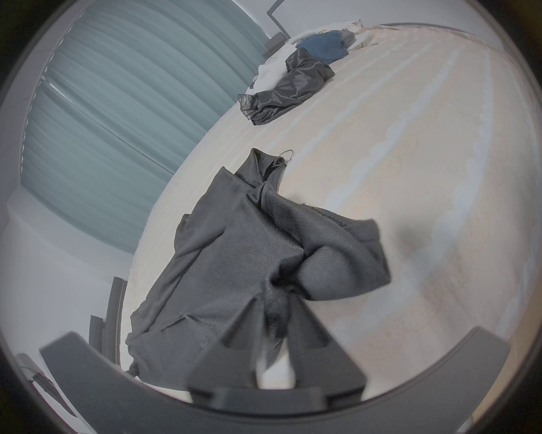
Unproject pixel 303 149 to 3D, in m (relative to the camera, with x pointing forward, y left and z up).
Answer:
(0.166, -0.040, 0.082)

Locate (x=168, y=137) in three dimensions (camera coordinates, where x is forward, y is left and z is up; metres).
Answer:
(1.136, 0.993, 0.772)

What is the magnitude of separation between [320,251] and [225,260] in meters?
0.094

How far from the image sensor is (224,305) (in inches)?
4.38

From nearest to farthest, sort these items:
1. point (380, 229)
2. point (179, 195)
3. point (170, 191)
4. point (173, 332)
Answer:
1. point (380, 229)
2. point (173, 332)
3. point (179, 195)
4. point (170, 191)

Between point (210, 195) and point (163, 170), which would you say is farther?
point (163, 170)

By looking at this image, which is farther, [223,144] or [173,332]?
[223,144]

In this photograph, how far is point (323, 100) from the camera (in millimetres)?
193

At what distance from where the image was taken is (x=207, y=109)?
112.4cm

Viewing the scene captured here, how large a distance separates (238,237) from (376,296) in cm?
11.6

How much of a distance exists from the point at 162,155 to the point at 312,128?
1.633 metres

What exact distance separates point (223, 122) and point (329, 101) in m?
0.738

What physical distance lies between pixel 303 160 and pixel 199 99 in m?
1.517

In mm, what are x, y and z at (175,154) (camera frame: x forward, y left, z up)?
(1267, 974, 636)

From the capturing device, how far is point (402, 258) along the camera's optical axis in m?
0.064

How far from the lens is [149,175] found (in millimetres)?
1258

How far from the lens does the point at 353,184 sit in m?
0.107

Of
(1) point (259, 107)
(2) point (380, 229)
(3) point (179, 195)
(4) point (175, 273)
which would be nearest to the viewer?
(2) point (380, 229)

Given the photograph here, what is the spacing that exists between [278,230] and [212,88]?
1589mm

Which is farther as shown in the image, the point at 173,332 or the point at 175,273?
the point at 175,273

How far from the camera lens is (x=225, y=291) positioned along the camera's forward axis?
12.1 cm

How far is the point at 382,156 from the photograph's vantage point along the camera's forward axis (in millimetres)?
98

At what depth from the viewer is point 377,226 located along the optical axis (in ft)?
0.269
